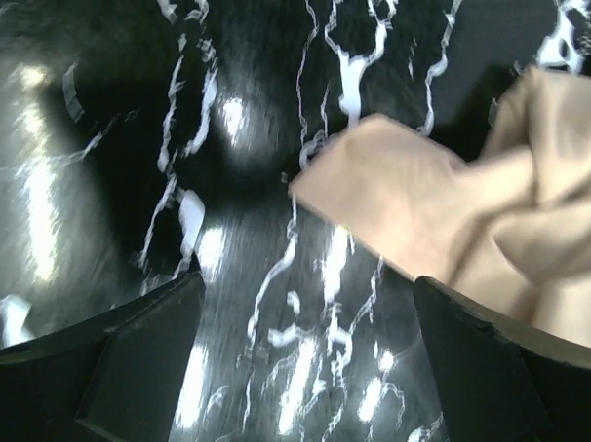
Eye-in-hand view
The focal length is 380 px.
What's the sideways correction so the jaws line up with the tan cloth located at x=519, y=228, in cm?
right 9.1 cm
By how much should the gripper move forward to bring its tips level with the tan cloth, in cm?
2.8 cm
